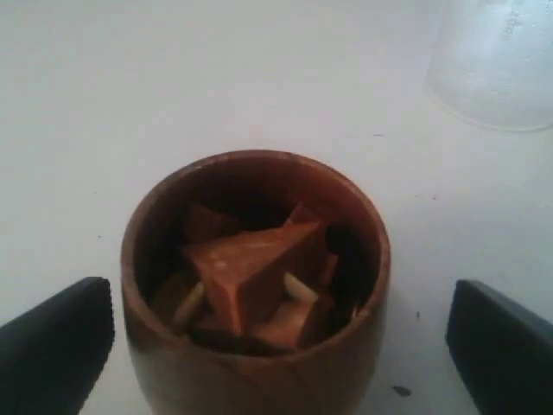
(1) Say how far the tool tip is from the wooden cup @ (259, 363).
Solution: Close to 34 mm.
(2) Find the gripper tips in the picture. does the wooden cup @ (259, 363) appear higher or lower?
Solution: In the picture, the wooden cup @ (259, 363) appears lower than the gripper tips.
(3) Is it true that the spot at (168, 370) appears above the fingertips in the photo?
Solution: No.
